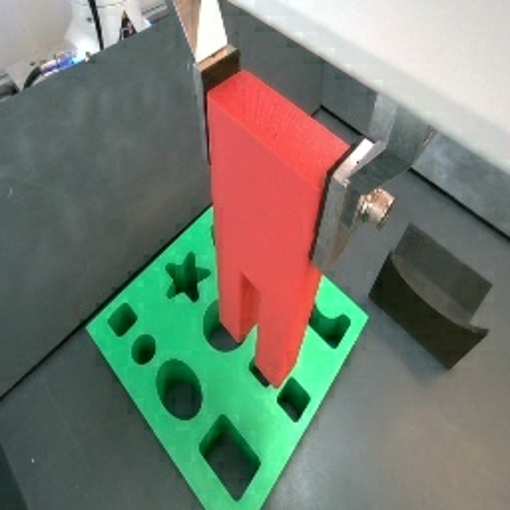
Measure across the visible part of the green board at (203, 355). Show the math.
Physical size ≈ 23.9 cm
Edge pixels: (112, 301), (310, 420)
Apparent size = √((310 - 112)² + (420 - 301)²) = 231 px
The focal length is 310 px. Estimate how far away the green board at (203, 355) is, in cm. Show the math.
Depth = focal length × physical size / apparent size = 310 × 23.9 / 231 = 32.1 cm
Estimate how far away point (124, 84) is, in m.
0.407
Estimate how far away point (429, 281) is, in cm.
44.5
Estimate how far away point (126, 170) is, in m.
0.419
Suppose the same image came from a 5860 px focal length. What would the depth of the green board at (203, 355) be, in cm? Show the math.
Depth = focal length × physical size / apparent size = 5860 × 23.9 / 231 = 606.3 cm
